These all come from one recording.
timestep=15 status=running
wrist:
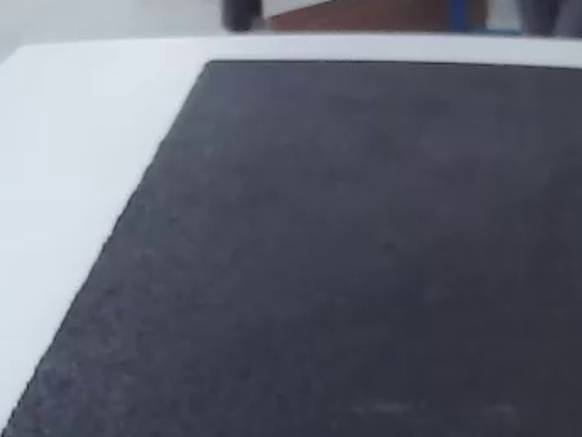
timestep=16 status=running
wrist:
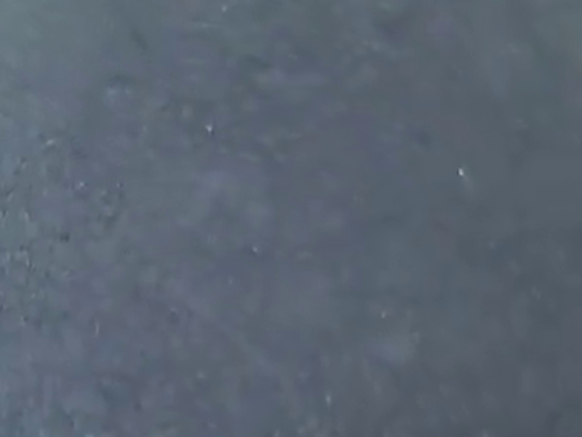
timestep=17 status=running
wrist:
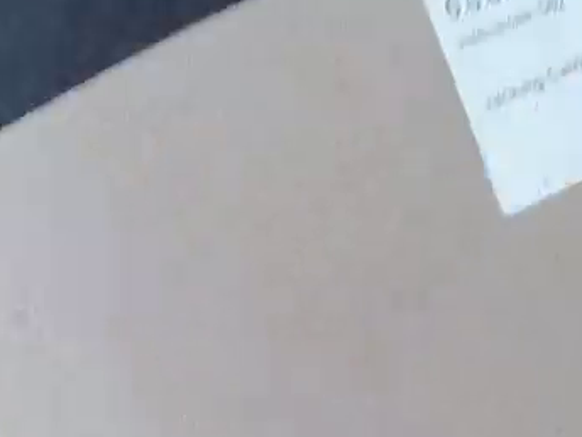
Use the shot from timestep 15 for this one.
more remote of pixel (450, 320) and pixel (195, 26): pixel (195, 26)
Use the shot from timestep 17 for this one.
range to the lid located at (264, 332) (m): 0.148
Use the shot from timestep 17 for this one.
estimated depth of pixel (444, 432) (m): 0.150
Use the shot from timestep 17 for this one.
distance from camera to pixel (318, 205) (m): 0.148
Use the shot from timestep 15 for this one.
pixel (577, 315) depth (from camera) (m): 0.504
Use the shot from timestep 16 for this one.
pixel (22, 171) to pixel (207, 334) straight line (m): 0.090
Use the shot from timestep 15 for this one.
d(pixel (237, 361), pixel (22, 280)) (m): 0.189
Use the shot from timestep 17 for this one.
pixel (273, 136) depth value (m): 0.147
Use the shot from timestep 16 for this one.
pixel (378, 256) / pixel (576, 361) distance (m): 0.080
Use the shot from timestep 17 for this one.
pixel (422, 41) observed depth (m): 0.147
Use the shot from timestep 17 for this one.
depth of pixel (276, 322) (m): 0.148
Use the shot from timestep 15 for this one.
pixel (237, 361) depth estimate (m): 0.478
